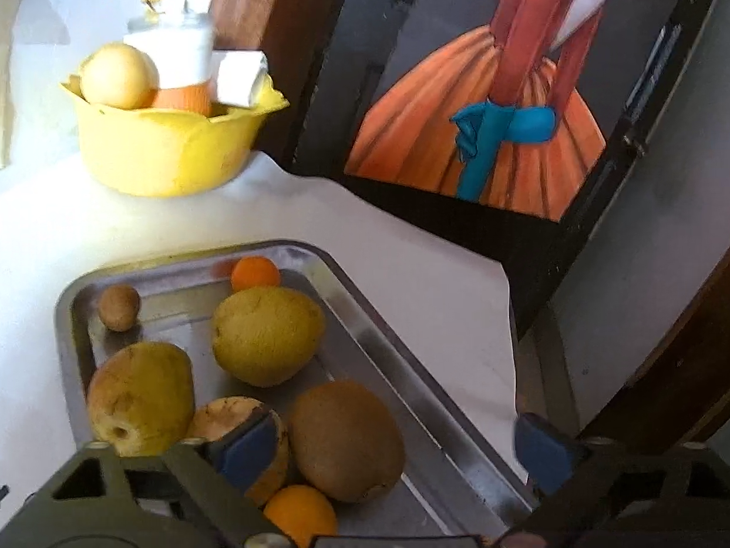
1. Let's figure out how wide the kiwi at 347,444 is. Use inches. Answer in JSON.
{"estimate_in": 1.9}
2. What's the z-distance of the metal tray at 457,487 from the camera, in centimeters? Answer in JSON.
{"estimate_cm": 23.0}
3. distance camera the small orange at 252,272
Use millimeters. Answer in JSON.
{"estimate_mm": 271}
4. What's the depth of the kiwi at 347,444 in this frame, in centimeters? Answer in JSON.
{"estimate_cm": 18.1}
